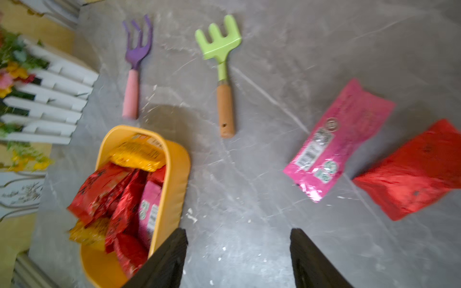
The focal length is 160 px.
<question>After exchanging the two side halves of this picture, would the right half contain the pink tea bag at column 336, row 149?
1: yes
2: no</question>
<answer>2: no</answer>
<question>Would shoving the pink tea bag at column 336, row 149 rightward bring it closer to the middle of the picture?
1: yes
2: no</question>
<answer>2: no</answer>
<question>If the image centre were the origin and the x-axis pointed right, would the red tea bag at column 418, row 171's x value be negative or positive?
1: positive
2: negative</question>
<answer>1: positive</answer>
